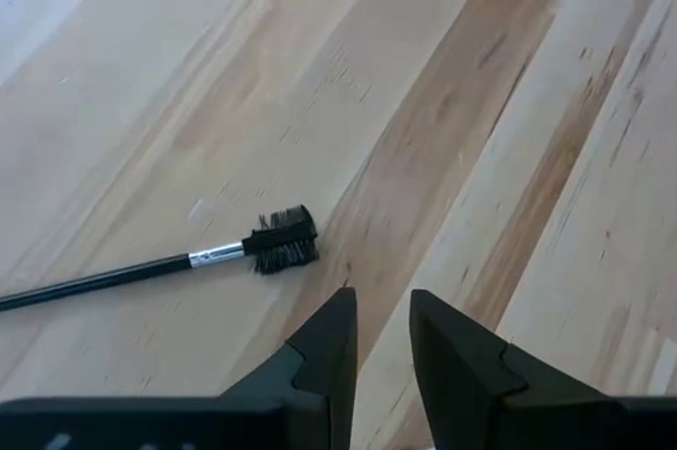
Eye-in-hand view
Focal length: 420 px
Along the approach direction, how far must the gripper still advance to reach the comb-tipped brush @ (129, 275)? Report lengths in mm.
45

Does the comb-tipped brush @ (129, 275) lie left or right of the jaws?
left

